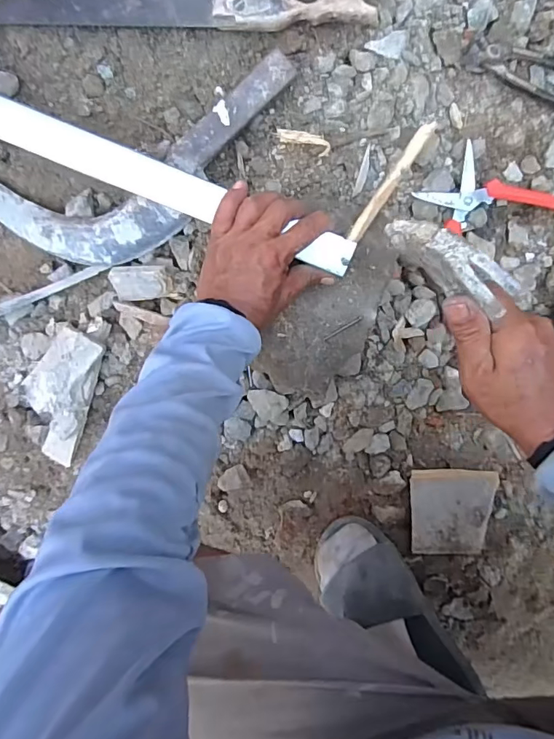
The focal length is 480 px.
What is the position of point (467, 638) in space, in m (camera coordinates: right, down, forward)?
(0.237, 0.327, 0.618)

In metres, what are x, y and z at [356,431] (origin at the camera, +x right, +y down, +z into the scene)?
(0.099, 0.073, 0.601)

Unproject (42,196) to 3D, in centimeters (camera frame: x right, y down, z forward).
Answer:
(-25.5, -19.1, 52.8)

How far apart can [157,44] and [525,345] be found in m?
0.445

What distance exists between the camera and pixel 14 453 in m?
0.630

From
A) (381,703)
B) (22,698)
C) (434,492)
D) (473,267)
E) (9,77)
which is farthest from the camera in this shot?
(434,492)

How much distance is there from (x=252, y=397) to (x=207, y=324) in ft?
0.640

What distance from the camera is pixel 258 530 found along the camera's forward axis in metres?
0.642

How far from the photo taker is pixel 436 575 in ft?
2.030

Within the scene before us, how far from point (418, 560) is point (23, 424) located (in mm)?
514

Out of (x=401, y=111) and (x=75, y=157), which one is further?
(x=401, y=111)

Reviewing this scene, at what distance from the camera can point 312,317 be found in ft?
1.608

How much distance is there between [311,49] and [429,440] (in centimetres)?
46.3

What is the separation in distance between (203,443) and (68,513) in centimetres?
9.0

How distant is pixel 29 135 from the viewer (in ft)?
1.375

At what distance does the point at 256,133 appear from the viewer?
0.486 metres

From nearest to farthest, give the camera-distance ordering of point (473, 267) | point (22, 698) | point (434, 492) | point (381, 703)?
point (22, 698) < point (473, 267) < point (381, 703) < point (434, 492)

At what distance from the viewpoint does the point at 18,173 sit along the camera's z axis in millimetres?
514

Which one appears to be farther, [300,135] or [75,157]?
[300,135]

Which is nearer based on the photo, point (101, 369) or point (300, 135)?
point (300, 135)

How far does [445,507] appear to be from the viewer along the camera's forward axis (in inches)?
23.01

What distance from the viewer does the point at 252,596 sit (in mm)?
374

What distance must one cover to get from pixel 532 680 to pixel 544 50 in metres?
0.741
